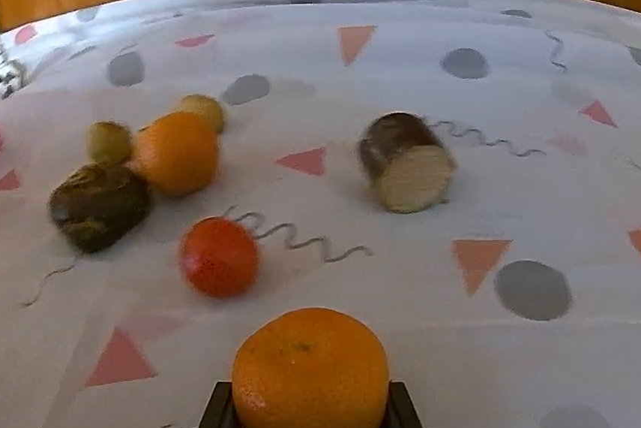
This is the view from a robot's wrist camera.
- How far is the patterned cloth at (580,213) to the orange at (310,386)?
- ~15.1 cm
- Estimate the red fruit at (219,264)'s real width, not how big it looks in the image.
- ~2.8 cm
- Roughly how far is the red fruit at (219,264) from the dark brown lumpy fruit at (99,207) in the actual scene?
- ~6.6 cm
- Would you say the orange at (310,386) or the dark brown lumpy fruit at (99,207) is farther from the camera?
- the dark brown lumpy fruit
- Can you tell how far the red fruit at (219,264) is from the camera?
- ~15.2 cm
